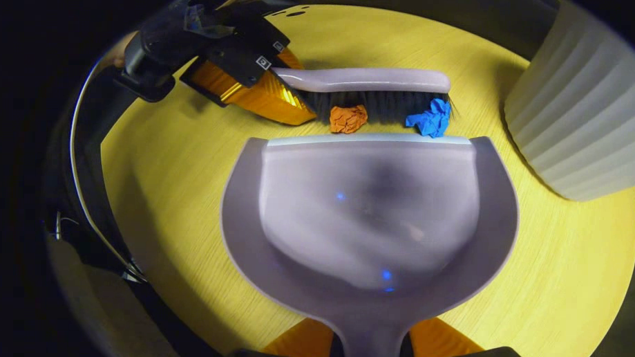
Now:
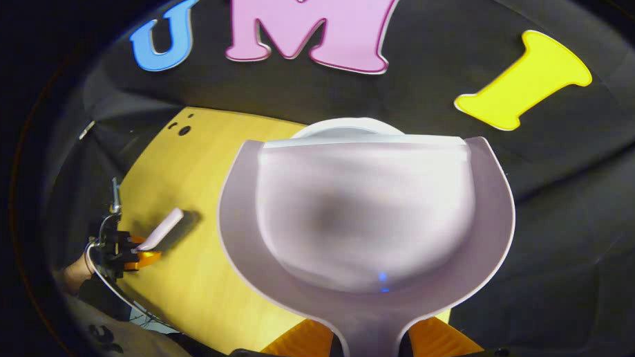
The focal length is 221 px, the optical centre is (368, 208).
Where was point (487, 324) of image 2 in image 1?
hidden
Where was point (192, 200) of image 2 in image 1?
hidden
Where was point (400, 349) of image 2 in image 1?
on the gripper
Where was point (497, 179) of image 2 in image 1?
moved
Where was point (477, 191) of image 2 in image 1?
moved
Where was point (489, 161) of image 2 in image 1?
moved
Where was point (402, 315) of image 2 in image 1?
moved
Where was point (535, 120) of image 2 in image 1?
out of view
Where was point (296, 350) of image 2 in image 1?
on the gripper
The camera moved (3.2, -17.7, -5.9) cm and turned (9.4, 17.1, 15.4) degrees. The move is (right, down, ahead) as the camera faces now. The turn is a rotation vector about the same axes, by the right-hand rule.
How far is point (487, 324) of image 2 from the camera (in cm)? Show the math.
In image 1: hidden, so can't triangulate
Depth ≈ 64.2 cm
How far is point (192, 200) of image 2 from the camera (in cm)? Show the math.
In image 1: hidden, so can't triangulate
Depth ≈ 42.3 cm
